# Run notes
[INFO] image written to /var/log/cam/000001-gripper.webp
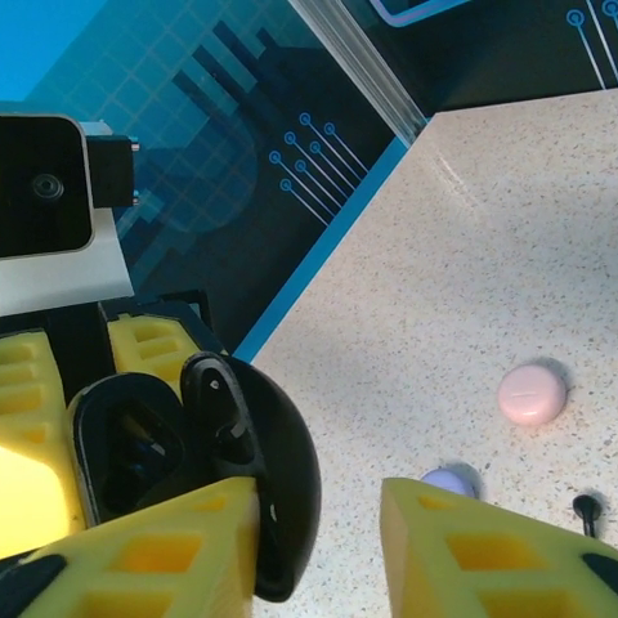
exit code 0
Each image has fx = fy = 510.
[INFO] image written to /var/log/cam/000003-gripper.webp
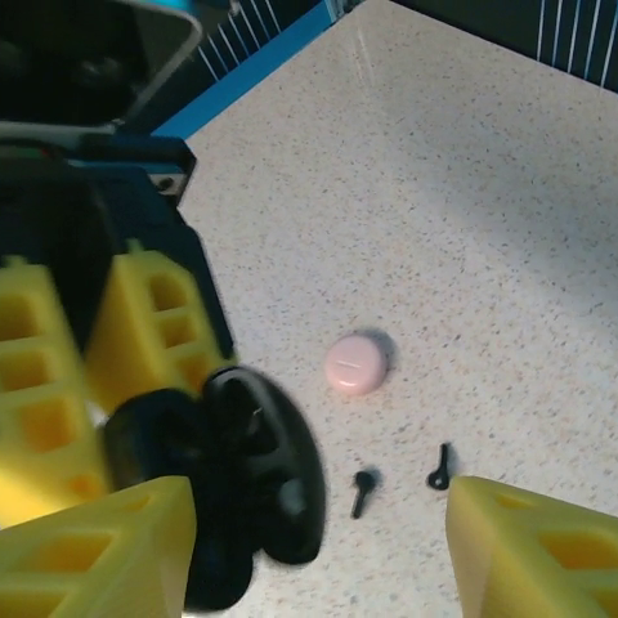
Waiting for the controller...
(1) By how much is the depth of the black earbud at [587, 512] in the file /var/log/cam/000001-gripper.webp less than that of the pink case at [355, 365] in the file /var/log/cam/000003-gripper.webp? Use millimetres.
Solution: 77 mm
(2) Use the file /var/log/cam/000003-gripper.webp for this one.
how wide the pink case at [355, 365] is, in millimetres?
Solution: 48 mm
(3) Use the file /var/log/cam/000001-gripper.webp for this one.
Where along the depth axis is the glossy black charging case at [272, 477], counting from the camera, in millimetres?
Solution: 87 mm
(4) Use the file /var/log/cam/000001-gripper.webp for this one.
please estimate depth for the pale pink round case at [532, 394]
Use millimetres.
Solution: 369 mm
